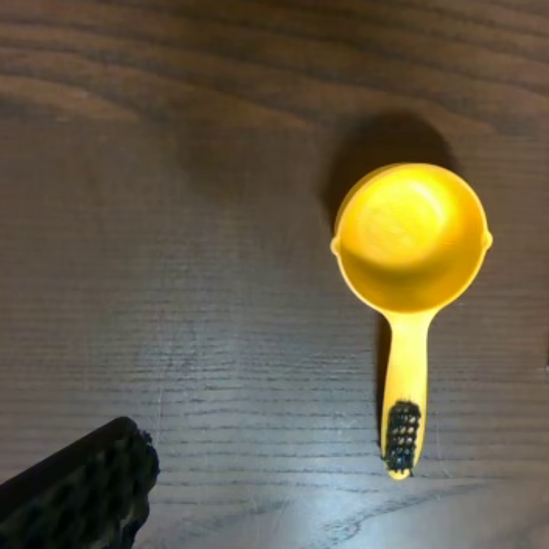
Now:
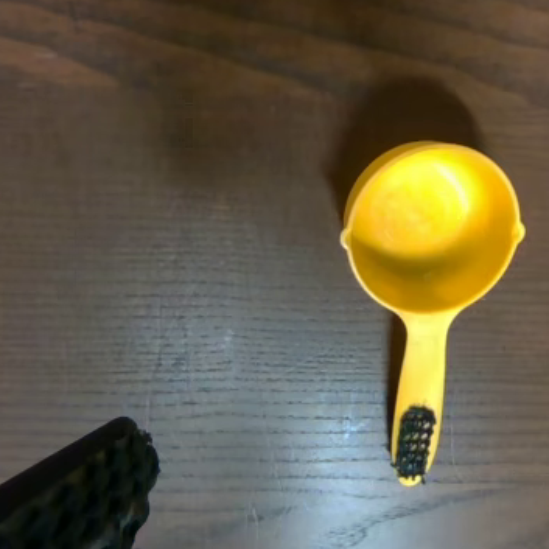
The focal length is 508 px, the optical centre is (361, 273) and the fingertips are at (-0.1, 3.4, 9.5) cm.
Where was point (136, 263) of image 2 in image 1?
[152, 273]
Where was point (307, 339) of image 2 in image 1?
[303, 341]
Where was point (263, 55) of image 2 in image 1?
[264, 92]
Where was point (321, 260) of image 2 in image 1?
[315, 269]
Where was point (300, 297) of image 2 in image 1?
[297, 303]
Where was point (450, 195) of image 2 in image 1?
[427, 209]
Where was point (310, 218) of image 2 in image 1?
[305, 232]
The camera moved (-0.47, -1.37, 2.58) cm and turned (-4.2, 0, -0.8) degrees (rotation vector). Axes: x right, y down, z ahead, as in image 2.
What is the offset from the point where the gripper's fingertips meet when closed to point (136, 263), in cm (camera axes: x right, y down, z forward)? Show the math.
Same point in image 1: (152, 273)
Lens distortion: small
Without the rotation = (152, 273) rotated by (4.2, 0, 0.8) degrees = (152, 233)
Parallax in y = 233 - 263 = -30 px
Pixels from centre = 233 - 273 = -40 px
Depth = (focal length * move down - pixels from centre * move ahead) / parallax = (508 * (-1.37) - (-40) * 2.58) / (-30) = (-695.96 - (-103.2)) / (-30) = -592.76 / (-30) = 19.8 cm
Right of the camera = (x - centre x) * depth / focal length = (136 - 361) * 19.8 / 508 = -8.8 cm
Down from the camera = (y - centre y) * depth / focal length = (263 - 273) * 19.8 / 508 = -0.4 cm
From the fingertips = (right, down, depth) - fingertips = (-8.8, -0.4, 19.8) - (-0.1, 3.4, 9.5) = (-8.7, -3.8, 10.3) cm
Would closing now pinch that exact spot? no
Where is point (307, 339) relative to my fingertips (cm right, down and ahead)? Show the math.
Same point in image 1: (303, 341)
Lens distortion: small
Without the rotation = (303, 341) rotated by (4.2, 0, 0.8) degrees = (303, 303)
Parallax in y = 303 - 339 = -36 px
Pixels from centre = 303 - 273 = 30 px
Depth = (focal length * move down - pixels from centre * move ahead) / parallax = (508 * (-1.37) - 30 * 2.58) / (-36) = (-695.96 - 77.4) / (-36) = -773.36 / (-36) = 21.5 cm
Right of the camera = (x - centre x) * depth / focal length = (307 - 361) * 21.5 / 508 = -2.3 cm
Down from the camera = (y - centre y) * depth / focal length = (339 - 273) * 21.5 / 508 = 2.8 cm
From the fingertips = (right, down, depth) - fingertips = (-2.3, 2.8, 21.5) - (-0.1, 3.4, 9.5) = (-2.2, -0.6, 12.0) cm
Would closing now pinch that exact spot? no
